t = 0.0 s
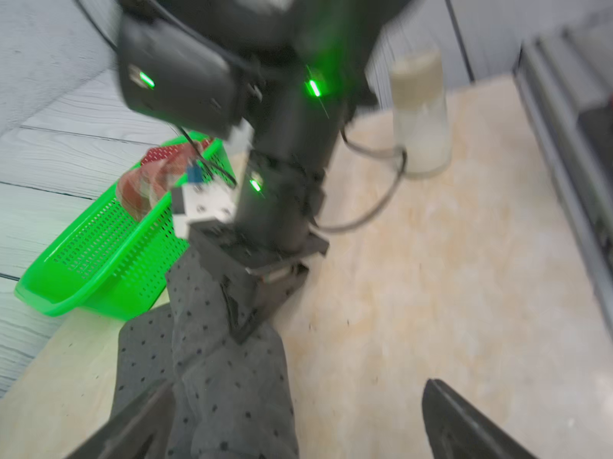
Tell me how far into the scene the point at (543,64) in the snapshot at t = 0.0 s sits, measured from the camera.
about 375 millimeters
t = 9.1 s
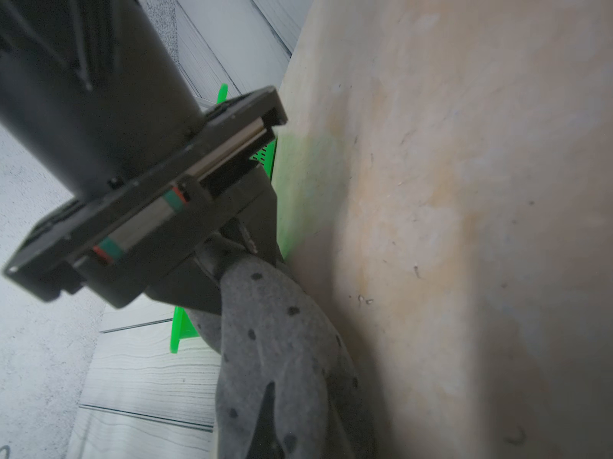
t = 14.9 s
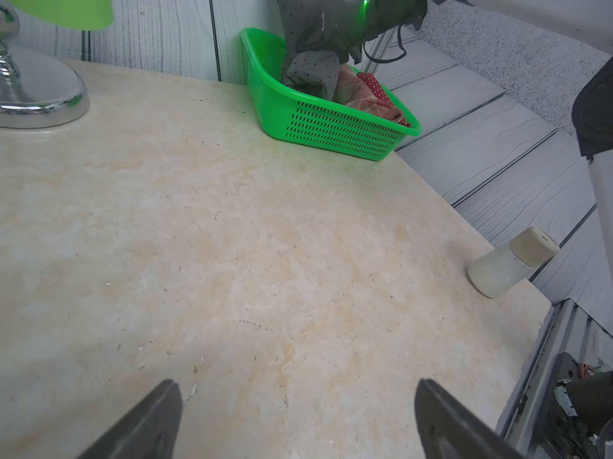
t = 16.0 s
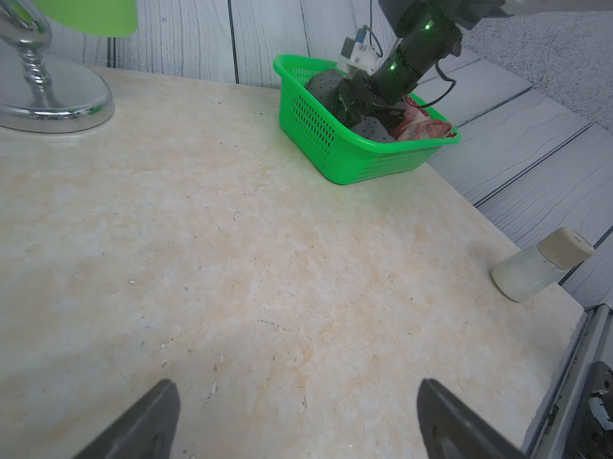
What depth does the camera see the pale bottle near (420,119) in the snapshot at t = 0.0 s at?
about 288 millimeters
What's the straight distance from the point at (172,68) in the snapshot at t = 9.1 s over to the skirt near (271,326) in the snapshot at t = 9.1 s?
about 91 millimeters
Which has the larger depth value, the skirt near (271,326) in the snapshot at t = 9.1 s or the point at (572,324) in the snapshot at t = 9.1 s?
the skirt near (271,326) in the snapshot at t = 9.1 s
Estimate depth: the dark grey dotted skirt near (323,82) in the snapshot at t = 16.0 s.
about 451 millimeters
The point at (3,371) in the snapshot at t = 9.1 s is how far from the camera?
about 410 millimeters
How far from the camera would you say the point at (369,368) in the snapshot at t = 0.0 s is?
about 204 millimeters
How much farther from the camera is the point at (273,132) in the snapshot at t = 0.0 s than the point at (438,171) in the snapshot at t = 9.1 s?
55 millimeters
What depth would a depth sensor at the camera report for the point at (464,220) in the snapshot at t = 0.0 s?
about 264 millimeters
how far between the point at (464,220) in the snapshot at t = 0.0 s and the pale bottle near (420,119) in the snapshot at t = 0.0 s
about 110 millimeters
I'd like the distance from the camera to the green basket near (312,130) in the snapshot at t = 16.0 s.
about 421 millimeters
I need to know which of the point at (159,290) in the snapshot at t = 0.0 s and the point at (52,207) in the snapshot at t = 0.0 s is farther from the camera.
the point at (52,207) in the snapshot at t = 0.0 s
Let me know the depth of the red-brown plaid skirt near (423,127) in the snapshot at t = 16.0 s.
about 482 millimeters
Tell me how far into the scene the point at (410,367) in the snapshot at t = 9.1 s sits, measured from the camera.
about 87 millimeters
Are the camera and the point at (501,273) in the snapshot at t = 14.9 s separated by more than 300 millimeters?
yep
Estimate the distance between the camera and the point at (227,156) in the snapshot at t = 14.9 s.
about 386 millimeters
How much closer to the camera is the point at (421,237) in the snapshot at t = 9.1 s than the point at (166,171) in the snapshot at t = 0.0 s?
282 millimeters
